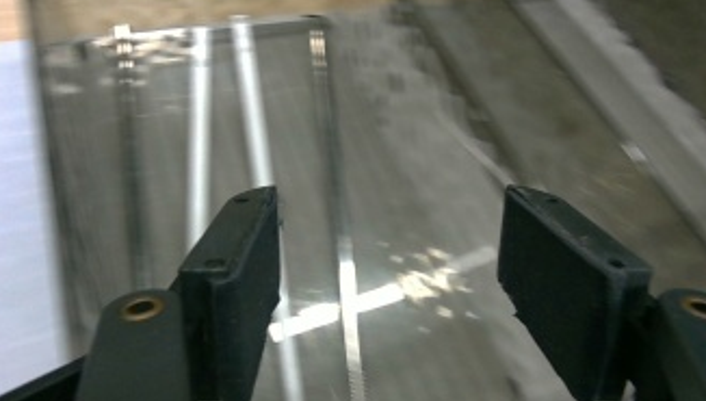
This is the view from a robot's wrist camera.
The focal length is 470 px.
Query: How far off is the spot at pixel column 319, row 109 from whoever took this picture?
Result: 26.6 cm.
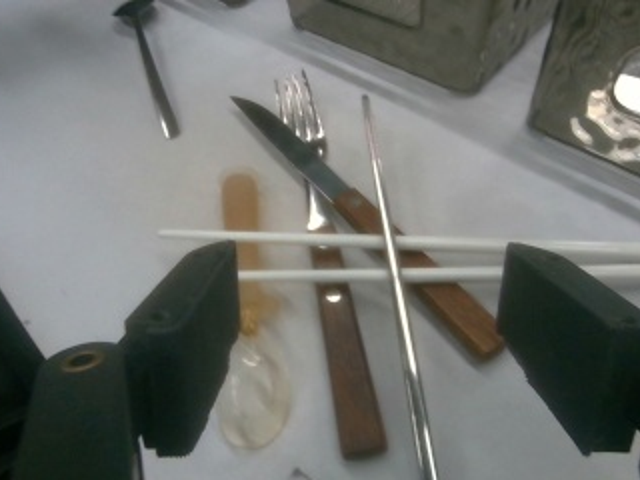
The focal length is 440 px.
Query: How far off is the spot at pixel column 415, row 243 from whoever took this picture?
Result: 18.2 cm.
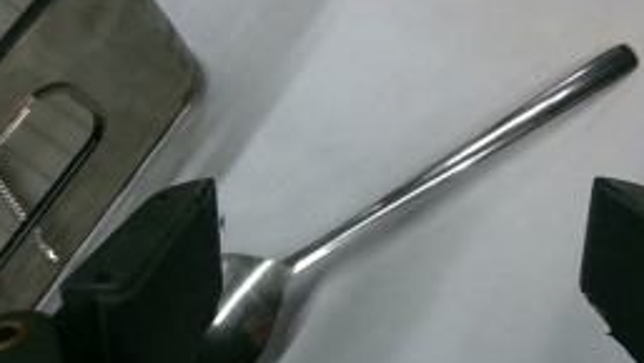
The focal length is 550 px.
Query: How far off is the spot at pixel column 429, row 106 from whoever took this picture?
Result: 17.6 cm.
